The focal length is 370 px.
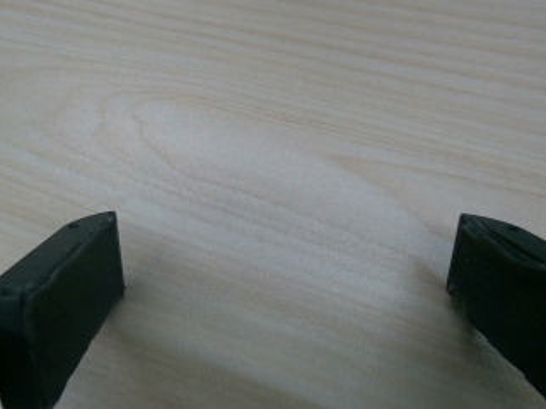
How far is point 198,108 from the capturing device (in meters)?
0.129

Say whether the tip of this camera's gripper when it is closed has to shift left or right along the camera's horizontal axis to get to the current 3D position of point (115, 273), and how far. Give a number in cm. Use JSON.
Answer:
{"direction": "left", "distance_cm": 3.8}

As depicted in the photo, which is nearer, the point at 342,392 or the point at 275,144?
the point at 342,392

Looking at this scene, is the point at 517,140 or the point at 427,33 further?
the point at 427,33

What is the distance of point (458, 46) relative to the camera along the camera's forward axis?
0.151 m

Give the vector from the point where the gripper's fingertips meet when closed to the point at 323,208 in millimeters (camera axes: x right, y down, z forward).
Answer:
(13, -7, 0)

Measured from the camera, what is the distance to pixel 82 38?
0.144m

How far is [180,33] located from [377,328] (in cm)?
13.1

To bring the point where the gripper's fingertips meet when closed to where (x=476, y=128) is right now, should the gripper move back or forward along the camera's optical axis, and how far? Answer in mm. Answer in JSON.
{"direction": "forward", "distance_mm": 18}

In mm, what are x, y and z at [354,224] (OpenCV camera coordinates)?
(24, 6, 110)

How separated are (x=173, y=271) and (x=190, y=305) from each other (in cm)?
1.1

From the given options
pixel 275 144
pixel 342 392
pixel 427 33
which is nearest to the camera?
pixel 342 392

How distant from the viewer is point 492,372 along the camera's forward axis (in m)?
0.093

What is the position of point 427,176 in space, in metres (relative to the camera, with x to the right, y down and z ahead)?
(0.049, -0.009, 0.120)

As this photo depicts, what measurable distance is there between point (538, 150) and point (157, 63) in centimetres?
13.7

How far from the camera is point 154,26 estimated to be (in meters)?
0.149

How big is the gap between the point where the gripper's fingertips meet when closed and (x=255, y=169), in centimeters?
2.2

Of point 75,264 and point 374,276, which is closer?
point 75,264

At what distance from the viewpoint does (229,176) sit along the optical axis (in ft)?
0.381

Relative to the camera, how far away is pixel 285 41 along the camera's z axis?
14.8 centimetres

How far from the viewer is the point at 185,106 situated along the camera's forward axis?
5.09 inches

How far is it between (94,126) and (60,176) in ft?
0.070

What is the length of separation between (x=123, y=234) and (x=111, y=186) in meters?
0.017

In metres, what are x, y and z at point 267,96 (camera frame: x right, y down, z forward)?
(-0.002, -0.039, 0.133)

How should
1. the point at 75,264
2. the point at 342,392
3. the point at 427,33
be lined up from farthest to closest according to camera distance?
the point at 427,33 → the point at 342,392 → the point at 75,264

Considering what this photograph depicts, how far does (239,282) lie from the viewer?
0.100 metres
